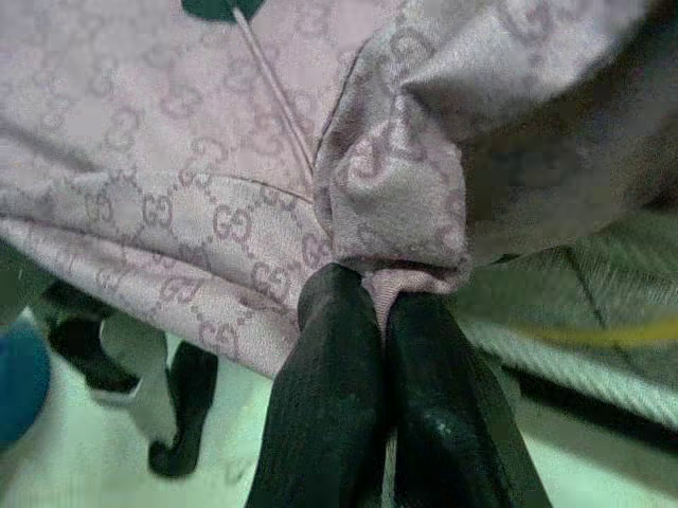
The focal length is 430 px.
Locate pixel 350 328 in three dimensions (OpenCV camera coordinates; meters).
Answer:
(0.002, 0.012, 0.066)

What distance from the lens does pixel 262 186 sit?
0.383 ft

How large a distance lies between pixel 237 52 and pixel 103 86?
0.048 m

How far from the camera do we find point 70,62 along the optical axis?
151 millimetres

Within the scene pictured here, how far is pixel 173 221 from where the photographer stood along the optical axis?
122 millimetres

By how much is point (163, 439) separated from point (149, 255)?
0.546 m

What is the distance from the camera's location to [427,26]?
74 millimetres

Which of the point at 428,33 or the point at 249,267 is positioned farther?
the point at 249,267

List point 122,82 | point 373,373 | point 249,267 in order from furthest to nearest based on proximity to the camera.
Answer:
1. point 122,82
2. point 249,267
3. point 373,373

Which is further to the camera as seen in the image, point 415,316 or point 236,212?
point 236,212

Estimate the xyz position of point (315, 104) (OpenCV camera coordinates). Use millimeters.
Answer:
(-7, -43, 128)

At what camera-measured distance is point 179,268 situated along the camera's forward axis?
12.1 cm

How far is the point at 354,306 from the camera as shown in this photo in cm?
7.0

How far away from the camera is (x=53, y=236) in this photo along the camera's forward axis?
0.135 meters

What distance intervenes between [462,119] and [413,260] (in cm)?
2.5

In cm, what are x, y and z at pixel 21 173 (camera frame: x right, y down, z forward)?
(-10.5, -2.5, 14.3)

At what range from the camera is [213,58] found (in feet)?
0.462

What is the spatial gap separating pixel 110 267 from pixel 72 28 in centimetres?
9.4

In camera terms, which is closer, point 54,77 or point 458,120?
point 458,120

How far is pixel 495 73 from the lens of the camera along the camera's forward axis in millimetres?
63

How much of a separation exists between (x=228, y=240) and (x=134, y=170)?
0.038 metres

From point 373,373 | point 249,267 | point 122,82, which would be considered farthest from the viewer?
point 122,82

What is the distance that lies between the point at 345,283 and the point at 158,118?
0.097 metres
